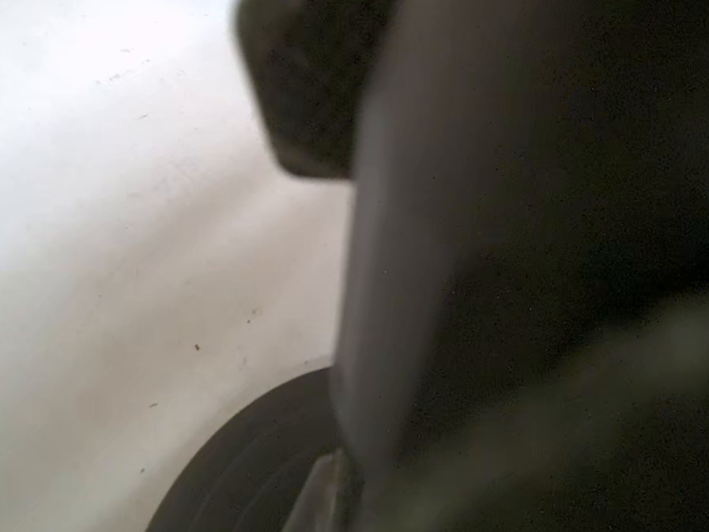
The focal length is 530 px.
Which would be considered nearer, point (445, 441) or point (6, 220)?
point (445, 441)

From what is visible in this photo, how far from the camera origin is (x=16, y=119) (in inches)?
8.90

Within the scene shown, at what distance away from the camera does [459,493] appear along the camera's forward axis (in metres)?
0.054

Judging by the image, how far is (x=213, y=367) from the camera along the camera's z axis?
0.173 meters

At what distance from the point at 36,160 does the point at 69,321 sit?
73 millimetres

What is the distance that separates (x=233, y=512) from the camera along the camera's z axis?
147 millimetres

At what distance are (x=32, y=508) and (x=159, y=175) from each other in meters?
0.109

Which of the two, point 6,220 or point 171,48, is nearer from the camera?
point 6,220

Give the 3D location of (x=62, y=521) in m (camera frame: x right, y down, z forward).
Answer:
(-0.073, 0.059, 0.151)

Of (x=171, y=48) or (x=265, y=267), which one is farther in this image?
(x=171, y=48)

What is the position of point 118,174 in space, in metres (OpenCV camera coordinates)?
(-0.091, -0.035, 0.213)

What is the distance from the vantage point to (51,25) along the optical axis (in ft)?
0.857

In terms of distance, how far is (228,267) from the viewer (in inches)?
7.55

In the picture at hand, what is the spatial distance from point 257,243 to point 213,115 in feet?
0.227

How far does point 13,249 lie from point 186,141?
7.0cm

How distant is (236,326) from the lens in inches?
7.08

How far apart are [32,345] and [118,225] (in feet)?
0.148

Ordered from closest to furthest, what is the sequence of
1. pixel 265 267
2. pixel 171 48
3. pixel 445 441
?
pixel 445 441
pixel 265 267
pixel 171 48

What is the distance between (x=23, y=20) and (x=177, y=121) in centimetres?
10.9

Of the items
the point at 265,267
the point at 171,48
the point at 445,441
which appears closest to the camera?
the point at 445,441

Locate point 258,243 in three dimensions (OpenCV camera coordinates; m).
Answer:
(-0.034, -0.009, 0.197)

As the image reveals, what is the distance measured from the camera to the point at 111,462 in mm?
158

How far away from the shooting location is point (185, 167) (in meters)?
0.215
